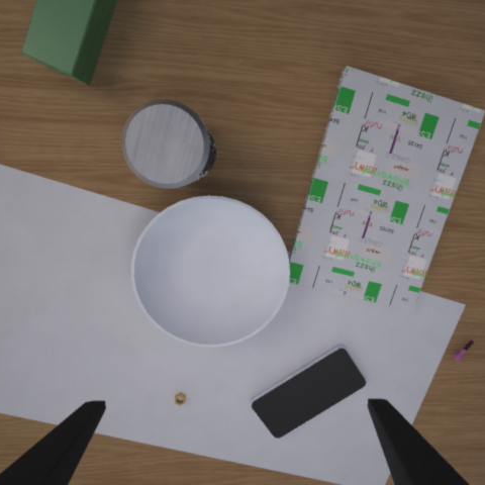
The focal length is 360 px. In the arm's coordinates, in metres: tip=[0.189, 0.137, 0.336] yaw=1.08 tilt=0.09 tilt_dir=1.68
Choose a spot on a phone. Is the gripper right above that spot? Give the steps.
Phone: at (308, 391)
Going straight down, the gripper lands at: (234, 246)
Offset right in the picture ≈ 0.090 m
Offset up in the picture ≈ -0.187 m
Picture right, in the arm's axes = (cos(yaw), sin(yaw)) = (cos(1.08), sin(1.08)) = (0.471, 0.882)
Picture up, in the arm's axes = (-sin(yaw), cos(yaw)) = (-0.882, 0.471)
Move = offset right × picture right + offset up × picture up = 0.090 × (0.471, 0.882) + (-0.187) × (-0.882, 0.471) = (0.207, -0.009) m
Target = tip + move = (0.189, 0.137) + (0.207, -0.009) = (0.396, 0.128) m
Distance to move = √(0.207² + (-0.009)²) = 0.207 m
Lined up (within 0.02 m)? 0.207 ≥ 0.02, so no
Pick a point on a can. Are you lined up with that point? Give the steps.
Can: at (167, 144)
Going straight down, the gripper lands at: (234, 246)
Offset right in the picture ≈ -0.049 m
Offset up in the picture ≈ 0.106 m
Picture right, in the arm's axes = (cos(yaw), sin(yaw)) = (cos(1.08), sin(1.08)) = (0.471, 0.882)
Picture up, in the arm's axes = (-sin(yaw), cos(yaw)) = (-0.882, 0.471)
Move = offset right × picture right + offset up × picture up = -0.049 × (0.471, 0.882) + 0.106 × (-0.882, 0.471) = (-0.117, 0.007) m
Target = tip + move = (0.189, 0.137) + (-0.117, 0.007) = (0.072, 0.144) m
Distance to move = √((-0.117)² + 0.007²) = 0.117 m
Lined up (within 0.02 m)? 0.117 ≥ 0.02, so no
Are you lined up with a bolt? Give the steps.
Bolt: at (463, 351)
Going straight down, the gripper lands at: (234, 246)
Offset right in the picture ≈ 0.288 m
Offset up in the picture ≈ -0.141 m
Picture right, in the arm's axes = (cos(yaw), sin(yaw)) = (cos(1.08), sin(1.08)) = (0.471, 0.882)
Picture up, in the arm's axes = (-sin(yaw), cos(yaw)) = (-0.882, 0.471)
Move = offset right × picture right + offset up × picture up = 0.288 × (0.471, 0.882) + (-0.141) × (-0.882, 0.471) = (0.260, 0.188) m
Target = tip + move = (0.189, 0.137) + (0.260, 0.188) = (0.449, 0.325) m
Distance to move = √(0.260² + 0.188²) = 0.321 m
Lined up (within 0.02 m)? 0.321 ≥ 0.02, so no
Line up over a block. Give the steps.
Block: at (69, 35)
Going straight down, the gripper lands at: (234, 246)
Offset right in the picture ≈ -0.143 m
Offset up in the picture ≈ 0.205 m
Picture right, in the arm's axes = (cos(yaw), sin(yaw)) = (cos(1.08), sin(1.08)) = (0.471, 0.882)
Picture up, in the arm's axes = (-sin(yaw), cos(yaw)) = (-0.882, 0.471)
Move = offset right × picture right + offset up × picture up = -0.143 × (0.471, 0.882) + 0.205 × (-0.882, 0.471) = (-0.248, -0.030) m
Target = tip + move = (0.189, 0.137) + (-0.248, -0.030) = (-0.059, 0.107) m
Distance to move = √((-0.248)² + (-0.030)²) = 0.250 m
Lined up before the move (within 0.02 m)? 0.250 ≥ 0.02, so no
